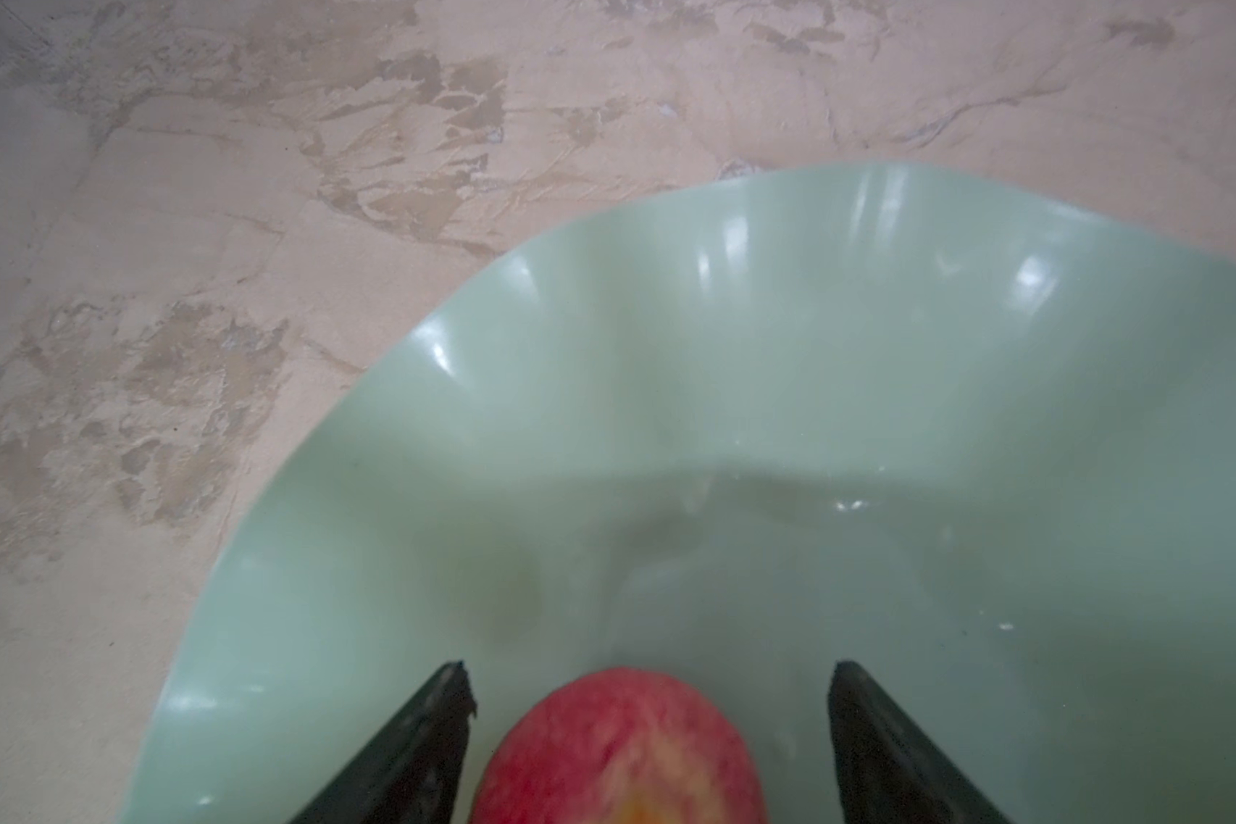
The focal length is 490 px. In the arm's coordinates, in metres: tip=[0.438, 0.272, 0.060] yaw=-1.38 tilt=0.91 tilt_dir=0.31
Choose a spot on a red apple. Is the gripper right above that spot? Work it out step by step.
Red apple: pixel (616, 766)
Spot straight below the gripper: (644, 698)
Offset right in the image ~ -0.004 m
Offset up in the image ~ -0.009 m
Image right, in the arm's axes = (cos(yaw), sin(yaw)) = (cos(-1.38), sin(-1.38)) = (0.190, -0.982)
Image up, in the arm's axes = (-sin(yaw), cos(yaw)) = (0.982, 0.190)
Move = offset right * image right + offset up * image up = -0.004 * (0.190, -0.982) + (-0.009) * (0.982, 0.190) = (-0.010, 0.002) m
Goal = tip + move = (0.438, 0.272) + (-0.010, 0.002) = (0.428, 0.274) m
Distance to move = sqrt((-0.010)**2 + 0.002**2) = 0.010 m
Lined up (within 0.02 m)? 0.010 < 0.02, so yes
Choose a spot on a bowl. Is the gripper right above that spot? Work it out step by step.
Bowl: pixel (790, 329)
Spot straight below the gripper: (644, 698)
Offset right in the image ~ 0.035 m
Offset up in the image ~ 0.070 m
Image right, in the arm's axes = (cos(yaw), sin(yaw)) = (cos(-1.38), sin(-1.38)) = (0.190, -0.982)
Image up, in the arm's axes = (-sin(yaw), cos(yaw)) = (0.982, 0.190)
Move = offset right * image right + offset up * image up = 0.035 * (0.190, -0.982) + 0.070 * (0.982, 0.190) = (0.075, -0.021) m
Goal = tip + move = (0.438, 0.272) + (0.075, -0.021) = (0.513, 0.251) m
Distance to move = sqrt(0.075**2 + (-0.021)**2) = 0.078 m
Lined up (within 0.02 m)? 0.078 >= 0.02, so no
